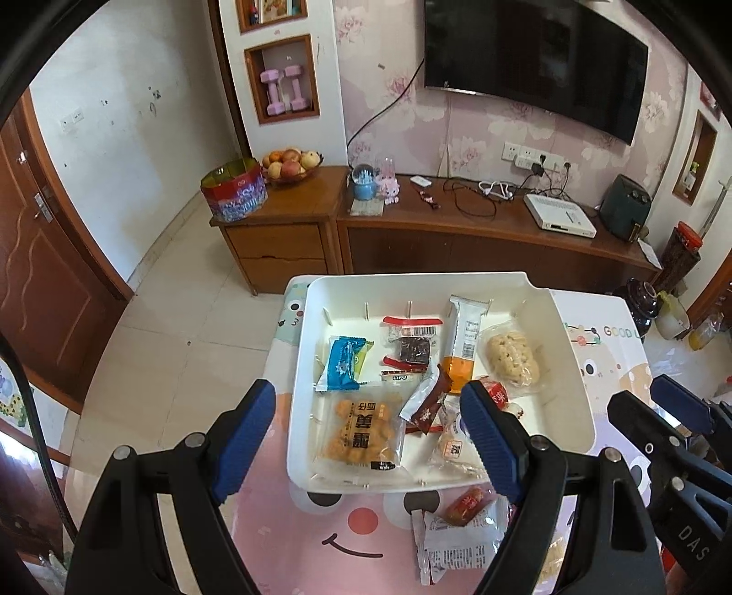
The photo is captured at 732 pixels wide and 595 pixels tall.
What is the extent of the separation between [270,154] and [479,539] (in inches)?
48.96

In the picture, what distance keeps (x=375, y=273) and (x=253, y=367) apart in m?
0.682

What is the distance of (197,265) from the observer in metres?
1.511

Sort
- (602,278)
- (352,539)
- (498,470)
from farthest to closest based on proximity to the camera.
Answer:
(602,278)
(352,539)
(498,470)

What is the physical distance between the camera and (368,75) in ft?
2.799

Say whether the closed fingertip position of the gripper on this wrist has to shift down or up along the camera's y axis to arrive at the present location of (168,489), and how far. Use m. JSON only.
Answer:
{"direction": "down", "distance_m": 0.020}

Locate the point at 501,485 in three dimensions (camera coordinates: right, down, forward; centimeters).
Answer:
(4.2, 5.4, 6.6)

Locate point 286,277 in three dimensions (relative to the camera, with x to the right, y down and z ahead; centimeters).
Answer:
(-33.5, -14.1, 117.5)

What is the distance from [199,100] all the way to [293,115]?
1.620 metres

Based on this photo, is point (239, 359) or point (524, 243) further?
point (239, 359)

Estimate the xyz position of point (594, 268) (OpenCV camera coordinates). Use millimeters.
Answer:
(1083, -197, 987)

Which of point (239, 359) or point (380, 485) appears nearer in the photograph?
point (380, 485)

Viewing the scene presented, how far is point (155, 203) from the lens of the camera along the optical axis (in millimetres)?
1523

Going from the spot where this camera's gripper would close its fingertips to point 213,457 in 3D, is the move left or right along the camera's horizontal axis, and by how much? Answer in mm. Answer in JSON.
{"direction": "left", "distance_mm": 43}

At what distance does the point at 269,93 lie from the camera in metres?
0.894

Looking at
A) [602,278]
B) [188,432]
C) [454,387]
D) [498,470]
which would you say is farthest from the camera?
[602,278]

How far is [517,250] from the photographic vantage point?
1.019 meters

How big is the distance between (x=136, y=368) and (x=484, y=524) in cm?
159.2

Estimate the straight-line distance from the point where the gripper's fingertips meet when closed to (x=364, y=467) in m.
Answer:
0.169

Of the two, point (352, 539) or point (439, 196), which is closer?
point (352, 539)

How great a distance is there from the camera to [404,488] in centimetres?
20.1

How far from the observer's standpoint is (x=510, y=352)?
1.050ft

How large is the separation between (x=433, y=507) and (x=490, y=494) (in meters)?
0.068

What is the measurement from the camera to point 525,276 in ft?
1.083

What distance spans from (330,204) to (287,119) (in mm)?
487

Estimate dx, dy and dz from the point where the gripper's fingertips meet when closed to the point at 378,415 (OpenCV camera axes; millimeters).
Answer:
(15, 73, 144)

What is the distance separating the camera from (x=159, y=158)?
4.707 feet
